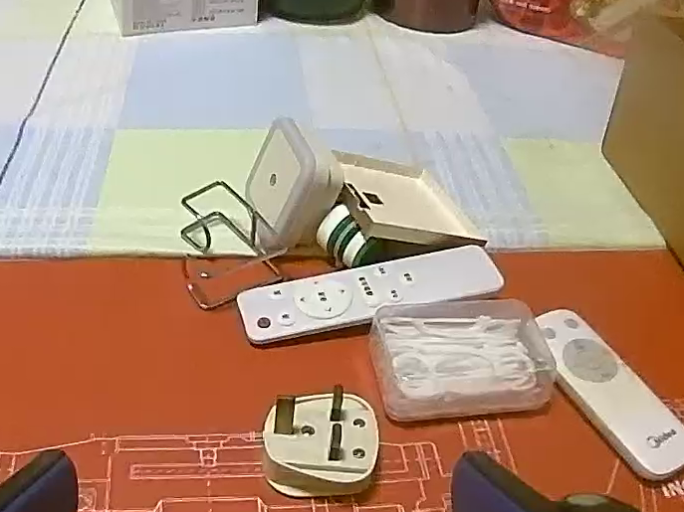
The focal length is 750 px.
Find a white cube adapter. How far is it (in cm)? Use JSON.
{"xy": [287, 178], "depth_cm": 41.8}
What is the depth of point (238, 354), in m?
0.382
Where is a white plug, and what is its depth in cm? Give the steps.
Position in the image: (322, 446)
Endpoints: (262, 444), (379, 440)
Span in the image = √((379 - 262)² + (444 - 440)²) = 117 px
True span ≈ 5.1 cm
Depth = focal length × true span / span in the image = 750 × 5.1 / 117 = 32.7 cm
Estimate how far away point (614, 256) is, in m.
0.457
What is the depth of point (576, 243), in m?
0.462
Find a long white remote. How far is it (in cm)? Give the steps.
Position in the image: (366, 294)
Endpoints: (241, 321), (497, 268)
Span in the image = √((497 - 241)² + (321 - 268)²) = 261 px
True span ≈ 14.6 cm
Depth = focal length × true span / span in the image = 750 × 14.6 / 261 = 42.0 cm
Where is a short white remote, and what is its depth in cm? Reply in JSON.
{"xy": [615, 392], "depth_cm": 35.0}
